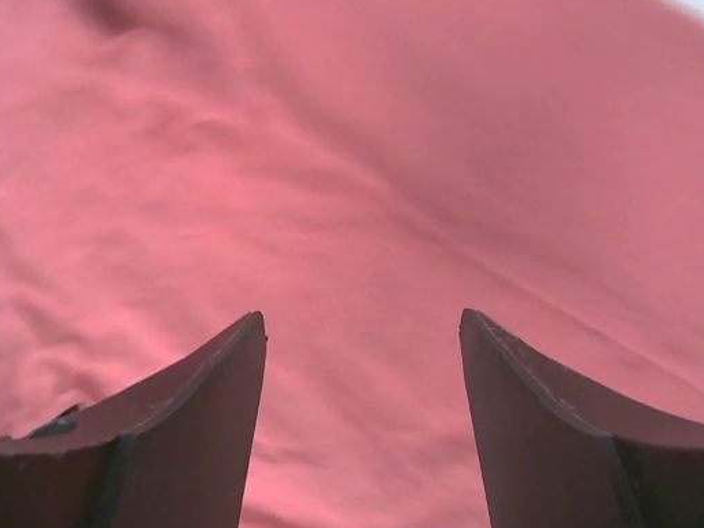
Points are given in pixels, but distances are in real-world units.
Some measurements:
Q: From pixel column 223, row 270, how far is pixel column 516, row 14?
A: Just about 0.193 m.
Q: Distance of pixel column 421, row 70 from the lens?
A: Looks like 0.251 m.
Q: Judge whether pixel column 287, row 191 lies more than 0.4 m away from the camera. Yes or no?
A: No
